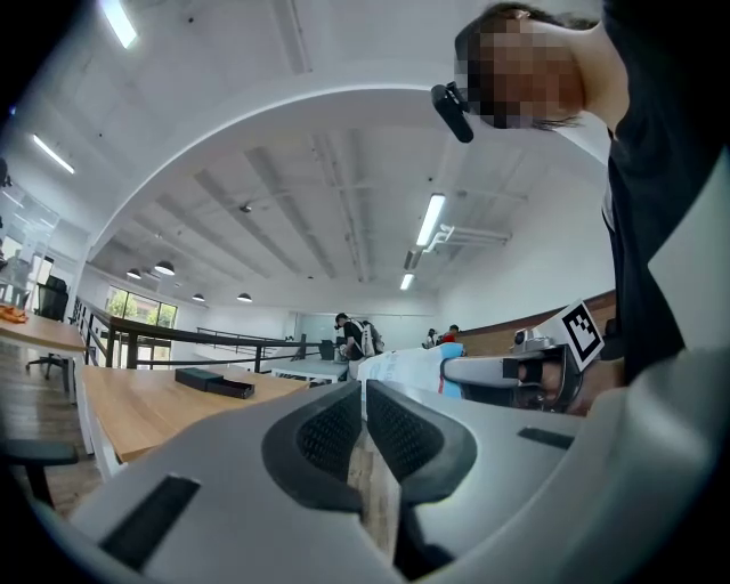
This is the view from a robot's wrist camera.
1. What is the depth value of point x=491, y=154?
I'd estimate 1.70 m.
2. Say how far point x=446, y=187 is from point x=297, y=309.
6.21 m or so.
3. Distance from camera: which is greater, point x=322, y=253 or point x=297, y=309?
The farther one is point x=297, y=309.
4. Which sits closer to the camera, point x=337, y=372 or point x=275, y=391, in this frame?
Point x=275, y=391 is closer to the camera.
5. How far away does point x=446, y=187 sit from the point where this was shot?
Estimated at 2.16 m.
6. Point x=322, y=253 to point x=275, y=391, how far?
approx 4.97 m
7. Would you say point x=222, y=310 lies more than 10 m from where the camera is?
No
